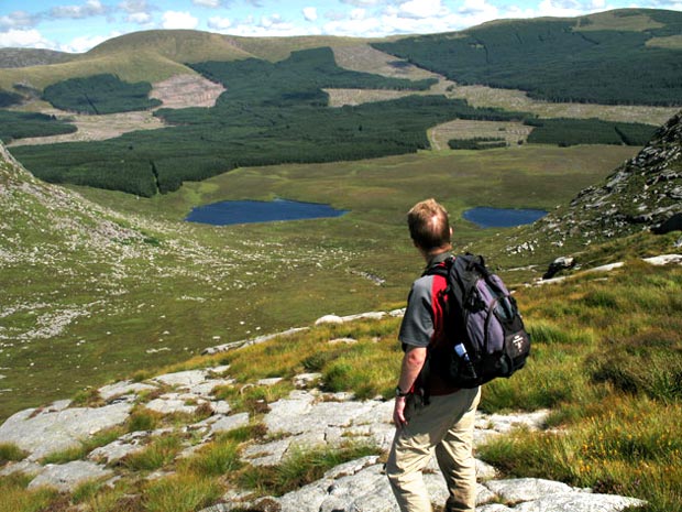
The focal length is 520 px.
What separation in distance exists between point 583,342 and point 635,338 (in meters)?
1.85

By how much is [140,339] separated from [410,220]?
51945mm

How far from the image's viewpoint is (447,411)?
6.66 metres

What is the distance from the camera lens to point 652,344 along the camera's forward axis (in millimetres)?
11438

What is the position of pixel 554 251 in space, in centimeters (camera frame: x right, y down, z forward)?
(2538, -52, 6188)

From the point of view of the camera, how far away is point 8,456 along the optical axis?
16.7 m

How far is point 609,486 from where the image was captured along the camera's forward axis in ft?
21.2

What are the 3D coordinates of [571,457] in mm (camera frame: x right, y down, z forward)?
(3201, 2796, 7246)

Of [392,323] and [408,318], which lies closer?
[408,318]

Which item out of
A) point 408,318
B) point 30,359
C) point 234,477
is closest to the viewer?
point 408,318

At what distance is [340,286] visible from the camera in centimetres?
7119

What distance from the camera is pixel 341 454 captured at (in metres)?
9.92

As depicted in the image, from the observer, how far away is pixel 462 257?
21.3 feet

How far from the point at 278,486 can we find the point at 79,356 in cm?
4572

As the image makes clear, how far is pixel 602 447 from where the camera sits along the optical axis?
23.7 ft

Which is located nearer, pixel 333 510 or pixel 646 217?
pixel 333 510

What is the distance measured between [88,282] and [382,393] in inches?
2750

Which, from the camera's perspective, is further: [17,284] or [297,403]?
[17,284]

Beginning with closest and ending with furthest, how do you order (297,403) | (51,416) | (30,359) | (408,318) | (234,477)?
(408,318)
(234,477)
(297,403)
(51,416)
(30,359)

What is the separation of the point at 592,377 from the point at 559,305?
826 cm

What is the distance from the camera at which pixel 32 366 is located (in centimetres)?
4584

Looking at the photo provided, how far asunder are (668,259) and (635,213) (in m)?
34.7

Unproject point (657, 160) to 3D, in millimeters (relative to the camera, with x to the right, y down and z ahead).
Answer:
(35676, -10796, 58844)
